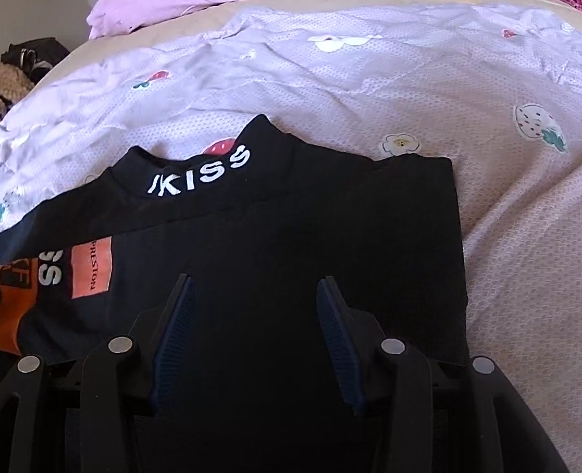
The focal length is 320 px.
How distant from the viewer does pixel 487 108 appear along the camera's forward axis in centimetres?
23.6

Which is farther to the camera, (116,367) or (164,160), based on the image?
(164,160)

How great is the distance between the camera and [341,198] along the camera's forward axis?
0.651 ft

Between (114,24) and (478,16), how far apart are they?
42.98 inches

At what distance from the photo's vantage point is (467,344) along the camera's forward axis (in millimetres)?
141

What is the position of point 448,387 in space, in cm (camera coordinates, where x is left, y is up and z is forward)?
(-4.3, -4.1, 7.2)

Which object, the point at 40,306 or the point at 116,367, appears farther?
the point at 40,306

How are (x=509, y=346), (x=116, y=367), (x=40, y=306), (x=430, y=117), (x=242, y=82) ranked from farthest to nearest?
(x=242, y=82) > (x=430, y=117) > (x=40, y=306) > (x=509, y=346) > (x=116, y=367)

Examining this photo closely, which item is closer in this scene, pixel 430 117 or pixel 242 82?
pixel 430 117

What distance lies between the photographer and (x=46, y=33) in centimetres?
161.9

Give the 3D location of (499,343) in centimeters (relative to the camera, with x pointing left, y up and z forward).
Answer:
(-11.1, -5.8, 13.5)

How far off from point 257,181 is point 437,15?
41.3 cm

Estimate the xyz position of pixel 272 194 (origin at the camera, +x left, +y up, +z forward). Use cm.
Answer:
(1.2, 2.8, 21.3)

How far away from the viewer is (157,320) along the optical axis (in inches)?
3.51

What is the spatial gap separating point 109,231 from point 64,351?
0.337ft

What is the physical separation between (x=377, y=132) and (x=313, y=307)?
0.527ft

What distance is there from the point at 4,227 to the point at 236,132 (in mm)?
303

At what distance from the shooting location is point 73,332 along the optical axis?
17.2cm

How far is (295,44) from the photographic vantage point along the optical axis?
0.37 metres

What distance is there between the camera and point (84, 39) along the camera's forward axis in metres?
2.14

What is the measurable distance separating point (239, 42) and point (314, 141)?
0.958 feet

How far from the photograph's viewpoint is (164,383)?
7.3cm

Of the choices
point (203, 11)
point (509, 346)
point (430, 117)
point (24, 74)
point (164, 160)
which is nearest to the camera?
point (509, 346)
